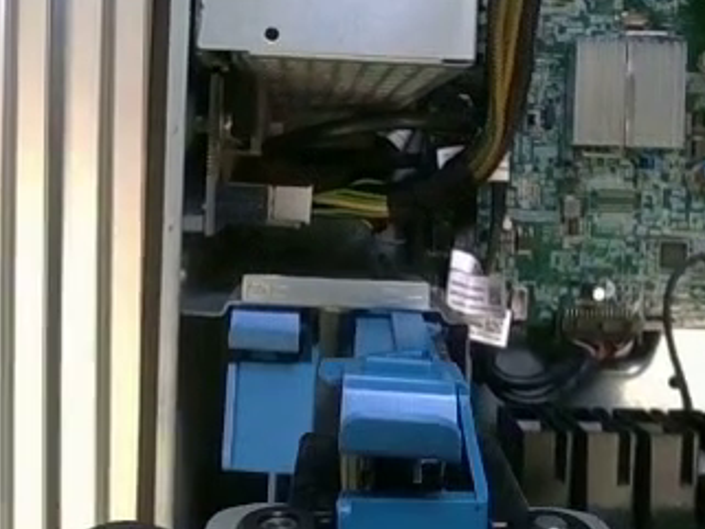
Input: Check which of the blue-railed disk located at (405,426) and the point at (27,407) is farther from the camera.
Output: point at (27,407)
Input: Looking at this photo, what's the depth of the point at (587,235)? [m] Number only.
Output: 0.35
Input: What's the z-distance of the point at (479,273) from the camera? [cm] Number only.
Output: 29
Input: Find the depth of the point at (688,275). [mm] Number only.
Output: 353
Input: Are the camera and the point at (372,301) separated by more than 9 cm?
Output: Yes.
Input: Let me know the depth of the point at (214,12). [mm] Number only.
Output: 188
